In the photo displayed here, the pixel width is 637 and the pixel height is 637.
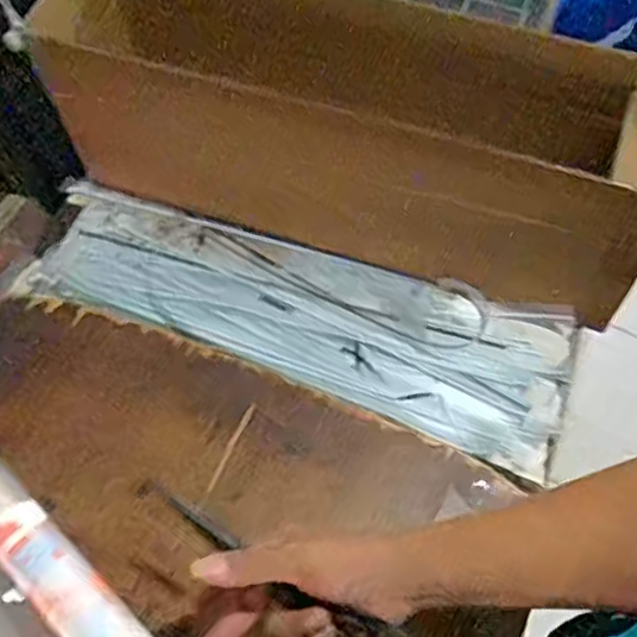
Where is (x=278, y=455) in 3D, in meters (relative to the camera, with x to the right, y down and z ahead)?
(-0.038, 0.131, 0.695)

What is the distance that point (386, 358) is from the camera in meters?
0.757

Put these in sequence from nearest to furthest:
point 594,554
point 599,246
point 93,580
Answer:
point 594,554, point 93,580, point 599,246

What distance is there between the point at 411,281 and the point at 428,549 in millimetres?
394

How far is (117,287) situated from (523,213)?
0.438 m

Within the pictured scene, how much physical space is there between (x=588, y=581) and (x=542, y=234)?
1.148ft

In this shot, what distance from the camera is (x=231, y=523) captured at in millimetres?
655

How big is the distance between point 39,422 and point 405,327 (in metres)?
0.381

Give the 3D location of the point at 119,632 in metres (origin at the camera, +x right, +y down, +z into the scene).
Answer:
(-0.127, 0.201, 0.471)

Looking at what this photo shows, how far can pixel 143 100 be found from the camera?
0.792 meters

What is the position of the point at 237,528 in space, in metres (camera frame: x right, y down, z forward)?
(-0.073, 0.187, 0.654)

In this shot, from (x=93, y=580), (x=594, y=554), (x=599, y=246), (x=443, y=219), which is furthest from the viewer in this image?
(x=443, y=219)

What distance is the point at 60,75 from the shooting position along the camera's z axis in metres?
0.806

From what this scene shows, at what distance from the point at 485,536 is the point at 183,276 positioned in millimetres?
480

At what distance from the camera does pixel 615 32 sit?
1.670 m

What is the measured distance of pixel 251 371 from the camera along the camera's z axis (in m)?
0.744

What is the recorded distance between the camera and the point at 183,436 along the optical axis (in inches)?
27.79

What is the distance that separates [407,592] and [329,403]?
28.7 cm

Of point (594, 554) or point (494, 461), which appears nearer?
point (594, 554)

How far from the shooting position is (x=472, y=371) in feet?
2.453

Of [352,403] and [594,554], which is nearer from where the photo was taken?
[594,554]

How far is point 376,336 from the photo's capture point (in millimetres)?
768

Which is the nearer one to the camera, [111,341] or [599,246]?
[599,246]
